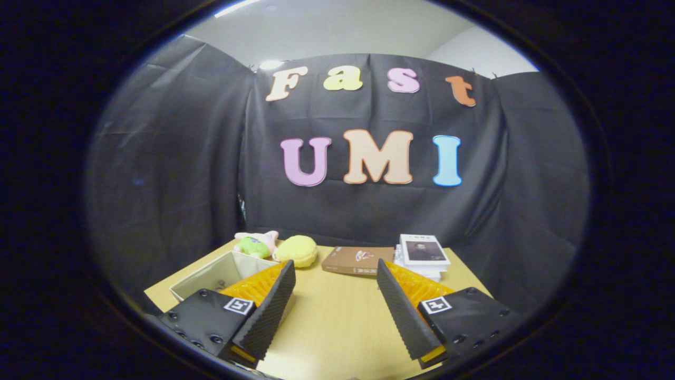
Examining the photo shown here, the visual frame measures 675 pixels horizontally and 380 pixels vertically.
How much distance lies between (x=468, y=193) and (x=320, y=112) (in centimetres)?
95.7

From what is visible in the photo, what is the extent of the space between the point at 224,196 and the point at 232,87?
2.828 ft

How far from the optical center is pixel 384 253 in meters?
0.631

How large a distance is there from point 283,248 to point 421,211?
27.09 inches

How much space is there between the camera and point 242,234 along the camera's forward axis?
26.24 inches

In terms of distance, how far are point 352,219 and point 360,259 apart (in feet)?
1.105

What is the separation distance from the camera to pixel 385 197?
863 mm

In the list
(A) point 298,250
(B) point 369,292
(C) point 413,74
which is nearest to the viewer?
(B) point 369,292

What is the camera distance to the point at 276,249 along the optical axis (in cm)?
61.8

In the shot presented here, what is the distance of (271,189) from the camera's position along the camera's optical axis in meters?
1.000

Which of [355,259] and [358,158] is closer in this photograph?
[355,259]

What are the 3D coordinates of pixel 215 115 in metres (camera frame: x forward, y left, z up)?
(0.713, 0.752, 0.554)

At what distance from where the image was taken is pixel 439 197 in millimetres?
797

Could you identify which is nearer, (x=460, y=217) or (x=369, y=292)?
(x=369, y=292)

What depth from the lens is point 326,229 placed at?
37.89 inches

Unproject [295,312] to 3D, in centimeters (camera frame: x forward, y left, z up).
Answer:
(38.3, 13.6, -38.8)

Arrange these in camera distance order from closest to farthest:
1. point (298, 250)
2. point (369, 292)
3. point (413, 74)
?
point (369, 292), point (298, 250), point (413, 74)

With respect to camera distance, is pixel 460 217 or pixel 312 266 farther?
pixel 460 217

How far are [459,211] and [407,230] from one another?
30.7 cm

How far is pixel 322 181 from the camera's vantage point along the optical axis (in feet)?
3.037

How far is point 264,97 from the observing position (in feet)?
3.052

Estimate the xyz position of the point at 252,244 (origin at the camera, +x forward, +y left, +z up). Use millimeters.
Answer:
(600, 352, -215)

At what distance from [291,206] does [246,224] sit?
1.215 feet
